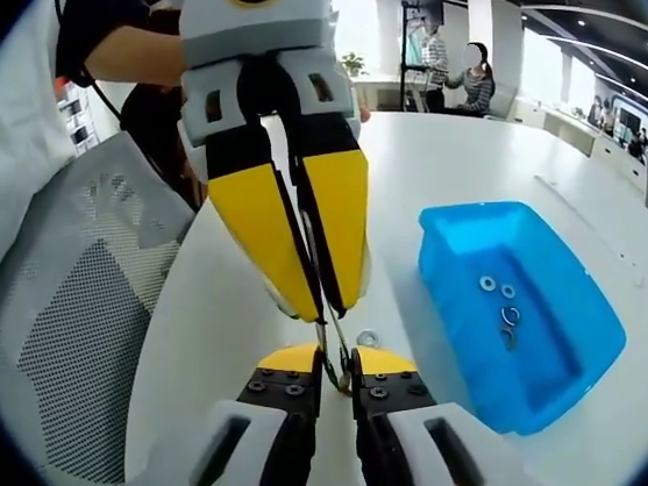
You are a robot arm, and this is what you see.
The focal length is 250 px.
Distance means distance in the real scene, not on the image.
Query: What is the direct line distance between point <524, 378> and point <386, 37>?
Result: 428.7cm
Query: Taking depth into account, what's the distance between point <495, 245> and point <190, 131>?
Result: 25.4cm
Query: What is the distance between the camera and point <386, 37>?
Result: 274.2cm
